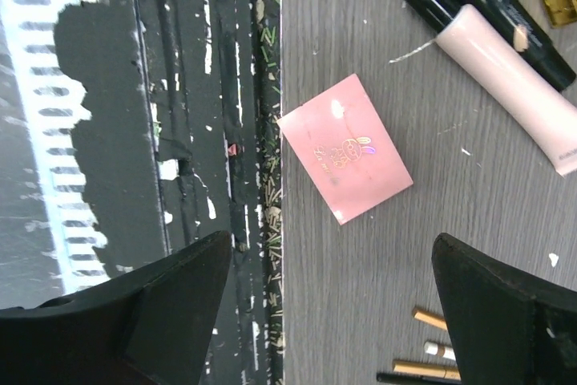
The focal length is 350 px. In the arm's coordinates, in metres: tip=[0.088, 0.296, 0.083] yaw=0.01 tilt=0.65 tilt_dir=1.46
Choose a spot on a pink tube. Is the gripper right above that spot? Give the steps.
Pink tube: pixel (574, 142)
Spot straight below the gripper: (319, 199)
Error right in the image ~ 0.147 m
Error up in the image ~ 0.037 m
Image right, in the arm's axes = (cos(yaw), sin(yaw)) = (cos(0.01), sin(0.01)) = (1.000, 0.010)
Image up, in the arm's axes = (-sin(yaw), cos(yaw)) = (-0.010, 1.000)
Move = error right * image right + error up * image up = 0.147 * (1.000, 0.010) + 0.037 * (-0.010, 1.000) = (0.147, 0.038) m
New position = tip + move = (0.088, 0.296) + (0.147, 0.038) = (0.235, 0.334) m
Length of the move = sqrt(0.147**2 + 0.038**2) = 0.152 m
Lined up (within 0.02 m)? 0.152 >= 0.02, so no
